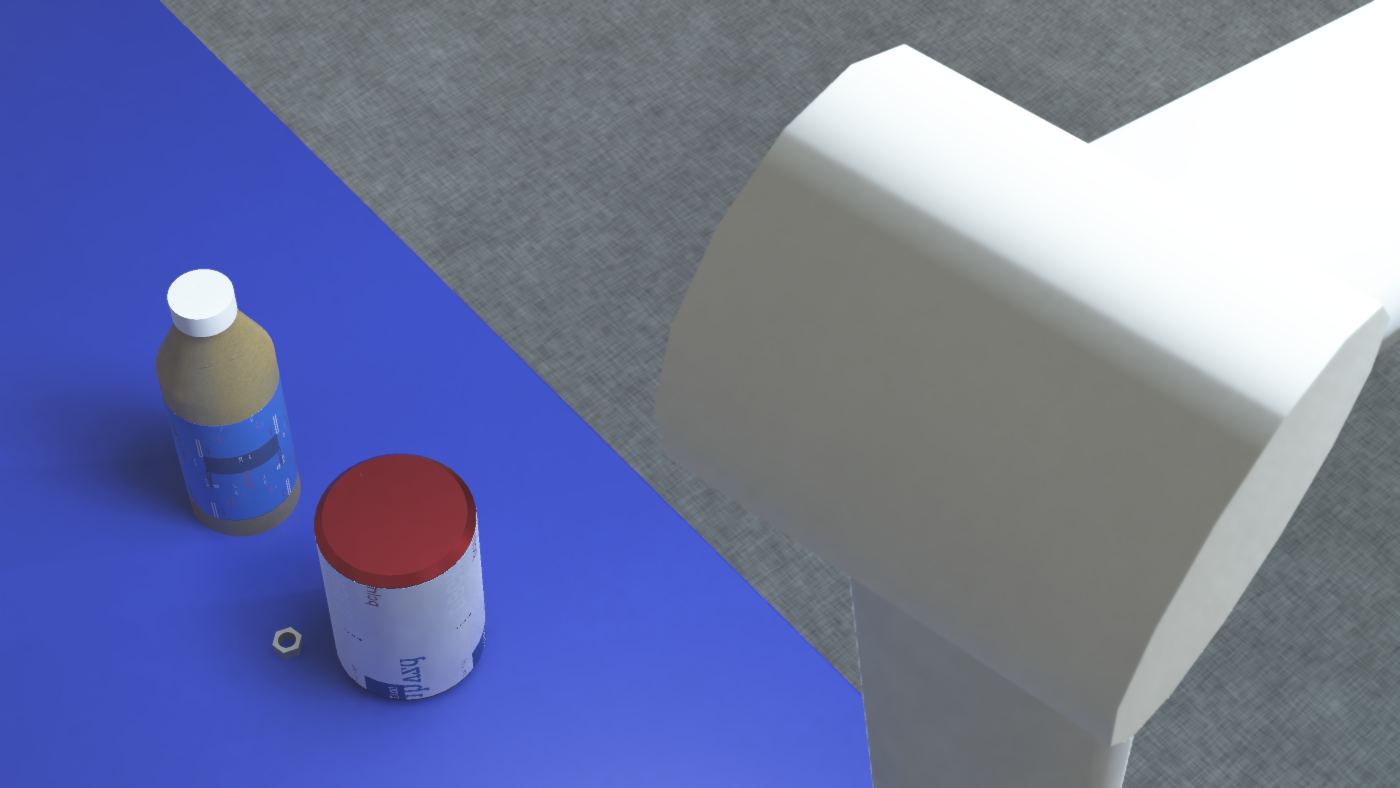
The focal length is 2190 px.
distance camera the can seen at x=402, y=575
Roughly is fine.
39 inches
Calculate the distance from the bottle seen at x=226, y=409 to the nut seen at x=285, y=636. Roughly is fine.
5 inches
Distance from the point at x=1144, y=334 to the can seen at x=402, y=575? Roughly is fine.
26 inches
Quick one: the point at x=1144, y=334 or the point at x=484, y=497, which is farther out from the camera?
the point at x=484, y=497
I want the depth gap: how far behind the point at x=881, y=627 is the bottle seen at x=226, y=409? Roughly is fine.
22 inches
